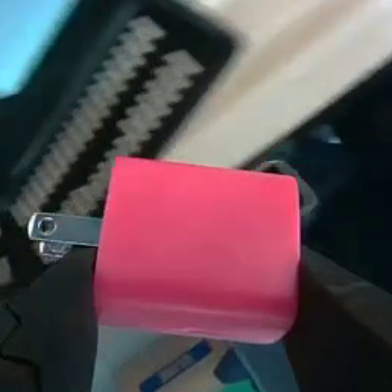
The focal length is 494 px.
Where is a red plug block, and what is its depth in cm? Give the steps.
Position in the image: (196, 265)
Edge pixels: (156, 331), (173, 163)
Size in the image = sqrt((173 - 156)**2 + (331 - 163)**2) = 169 px
Actual size ~ 3.5 cm
Depth = focal length * actual size / size in the image = 494 * 3.5 / 169 = 10.2 cm
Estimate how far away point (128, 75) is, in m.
0.21
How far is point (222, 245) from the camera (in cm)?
9.8
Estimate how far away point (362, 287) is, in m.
0.08
